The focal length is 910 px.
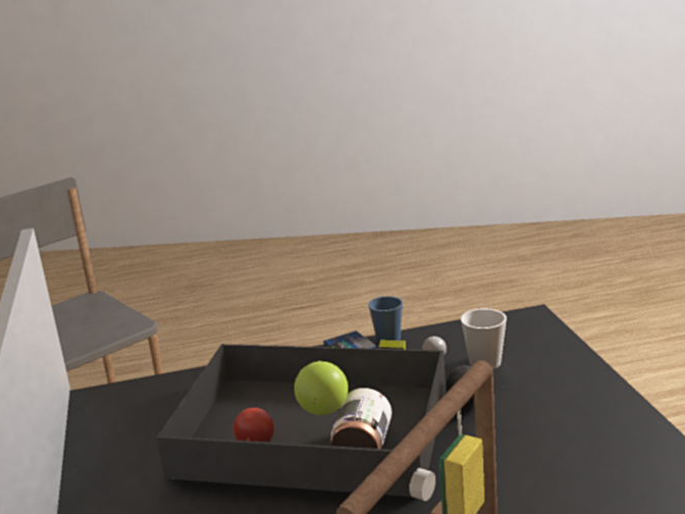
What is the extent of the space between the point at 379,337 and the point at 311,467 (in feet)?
1.483

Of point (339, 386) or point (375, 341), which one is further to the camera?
point (375, 341)

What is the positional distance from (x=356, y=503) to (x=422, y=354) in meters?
0.676

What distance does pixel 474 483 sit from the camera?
3.582ft

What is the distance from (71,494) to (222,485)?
23.5 centimetres

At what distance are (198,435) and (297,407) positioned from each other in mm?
175

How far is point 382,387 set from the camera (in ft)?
5.242

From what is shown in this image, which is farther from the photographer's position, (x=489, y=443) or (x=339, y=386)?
(x=339, y=386)

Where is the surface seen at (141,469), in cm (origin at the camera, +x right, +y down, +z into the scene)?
(-31.8, 33.6, 143.0)

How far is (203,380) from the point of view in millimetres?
1548

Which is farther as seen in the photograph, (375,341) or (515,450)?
(375,341)

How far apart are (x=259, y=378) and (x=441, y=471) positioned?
64.0cm

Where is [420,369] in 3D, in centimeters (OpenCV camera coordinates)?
(13.3, 19.3, 157.2)

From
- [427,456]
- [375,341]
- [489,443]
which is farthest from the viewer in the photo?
[375,341]

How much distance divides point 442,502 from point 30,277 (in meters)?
0.767

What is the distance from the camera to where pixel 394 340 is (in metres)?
1.743

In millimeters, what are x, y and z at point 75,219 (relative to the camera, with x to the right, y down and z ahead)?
(-845, -118, 2862)

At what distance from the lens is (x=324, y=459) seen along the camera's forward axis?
132.3 centimetres

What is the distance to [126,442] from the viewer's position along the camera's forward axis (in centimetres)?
150.6

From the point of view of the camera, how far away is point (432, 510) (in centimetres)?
126.6

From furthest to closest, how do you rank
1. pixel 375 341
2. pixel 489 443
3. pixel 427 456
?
1. pixel 375 341
2. pixel 427 456
3. pixel 489 443

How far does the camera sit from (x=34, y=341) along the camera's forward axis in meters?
1.393

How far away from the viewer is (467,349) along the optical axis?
1636 mm
